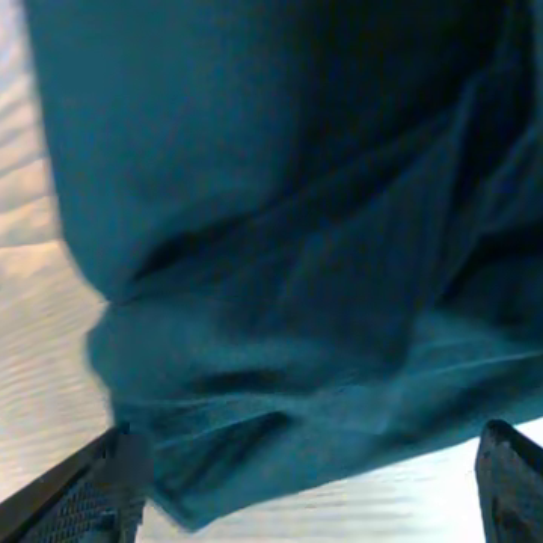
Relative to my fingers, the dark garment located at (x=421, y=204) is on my right.
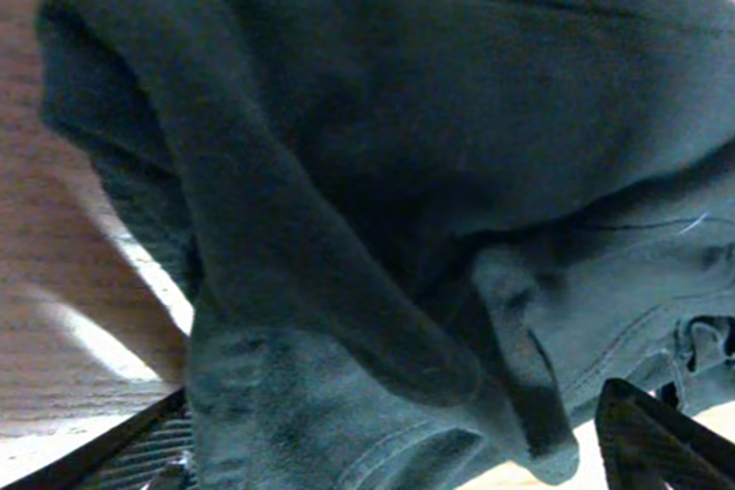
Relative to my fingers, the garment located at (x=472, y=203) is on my right.
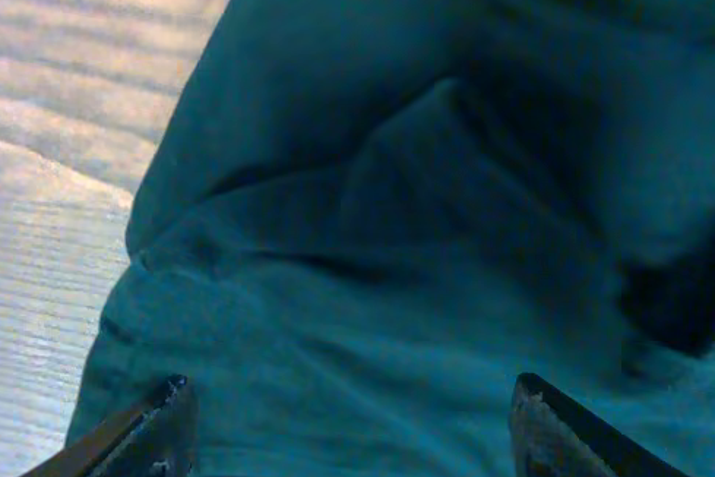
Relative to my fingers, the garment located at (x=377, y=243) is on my right.
